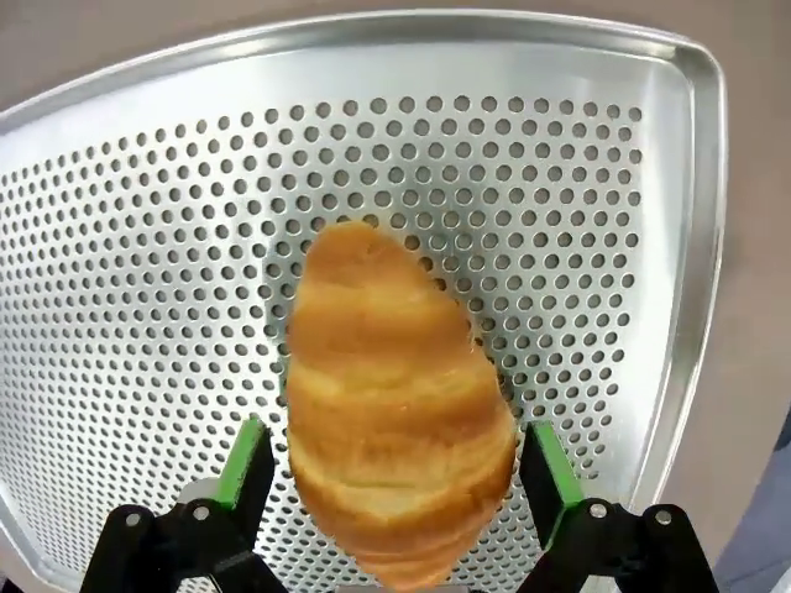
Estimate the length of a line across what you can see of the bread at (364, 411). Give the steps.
Actual span ≈ 6.1 cm
Endpoints: (288, 439), (493, 365)
Span in the image = sqrt((493 - 288)^2 + (439 - 365)^2) = 218 px
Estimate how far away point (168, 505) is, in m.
0.181
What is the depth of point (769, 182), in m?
0.124
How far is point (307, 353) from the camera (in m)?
0.115
